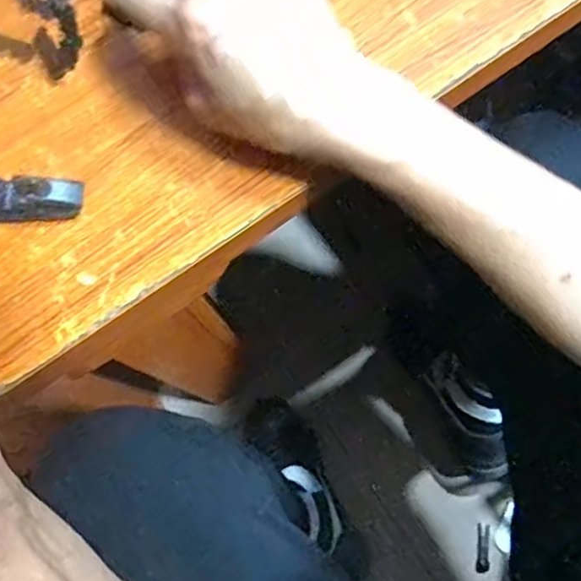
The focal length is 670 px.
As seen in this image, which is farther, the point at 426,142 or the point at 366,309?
the point at 366,309

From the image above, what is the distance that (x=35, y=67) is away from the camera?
1.284 ft

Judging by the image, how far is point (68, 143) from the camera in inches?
14.74

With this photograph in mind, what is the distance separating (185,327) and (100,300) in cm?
43.2

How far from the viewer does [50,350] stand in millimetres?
344

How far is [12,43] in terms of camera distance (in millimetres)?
396

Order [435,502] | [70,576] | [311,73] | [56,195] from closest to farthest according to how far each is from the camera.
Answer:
[70,576]
[311,73]
[56,195]
[435,502]

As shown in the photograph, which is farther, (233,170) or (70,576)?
(233,170)

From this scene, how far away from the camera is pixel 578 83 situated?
2.307ft

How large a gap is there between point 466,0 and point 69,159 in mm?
241

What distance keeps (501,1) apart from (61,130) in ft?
0.851

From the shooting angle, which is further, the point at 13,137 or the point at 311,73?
the point at 13,137

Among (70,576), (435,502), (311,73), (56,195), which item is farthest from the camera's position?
(435,502)

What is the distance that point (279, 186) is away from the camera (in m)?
0.351

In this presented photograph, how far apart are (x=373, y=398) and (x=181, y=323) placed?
0.285m

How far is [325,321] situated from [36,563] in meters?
0.659

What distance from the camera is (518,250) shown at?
1.053 feet

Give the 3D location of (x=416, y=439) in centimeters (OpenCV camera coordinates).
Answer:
(16.5, 19.4, 88.2)

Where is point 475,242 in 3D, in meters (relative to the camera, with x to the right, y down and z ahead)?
(0.089, -0.023, 0.323)

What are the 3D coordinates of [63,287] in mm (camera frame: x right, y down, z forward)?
(-118, -2, 353)

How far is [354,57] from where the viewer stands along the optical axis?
322mm

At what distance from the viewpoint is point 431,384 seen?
0.879 m

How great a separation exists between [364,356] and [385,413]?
0.258 feet
